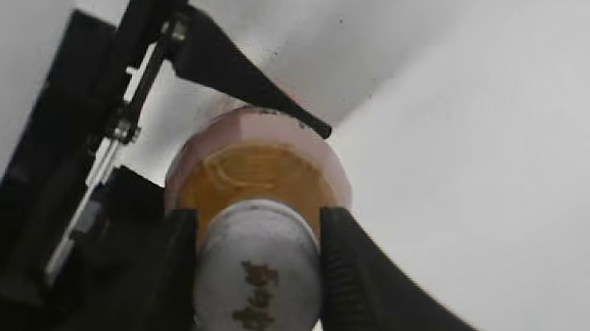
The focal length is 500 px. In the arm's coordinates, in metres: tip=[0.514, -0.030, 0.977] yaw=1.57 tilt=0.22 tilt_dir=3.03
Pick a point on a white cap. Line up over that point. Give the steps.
White cap: at (258, 279)
Spot straight below the gripper: (260, 247)
Gap right in the image ≈ -0.001 m
Gap up in the image ≈ 0.000 m
Image right, in the arm's axes = (cos(yaw), sin(yaw)) = (cos(1.57), sin(1.57)) = (0.001, 1.000)
Image up, in the arm's axes = (-sin(yaw), cos(yaw)) = (-1.000, 0.001)
Move = gap right × image right + gap up × image up = -0.001 × (0.001, 1.000) + 0.000 × (-1.000, 0.001) = (0.000, -0.001) m
Goal = tip + move = (0.514, -0.030) + (0.000, -0.001) = (0.514, -0.031) m
Length of the move = √(0.000² + (-0.001)²) = 0.001 m
Lined up already (within 0.02 m)? 0.001 < 0.02, so yes
